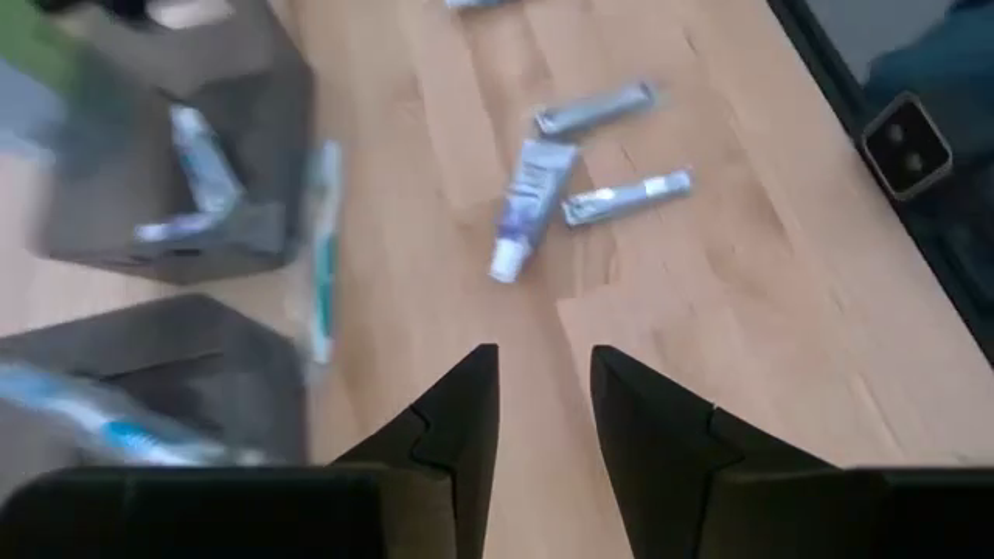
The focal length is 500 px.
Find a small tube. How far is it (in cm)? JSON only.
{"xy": [601, 204], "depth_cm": 30.2}
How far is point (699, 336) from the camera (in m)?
0.278
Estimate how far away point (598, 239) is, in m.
0.306
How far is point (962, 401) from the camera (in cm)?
24.4
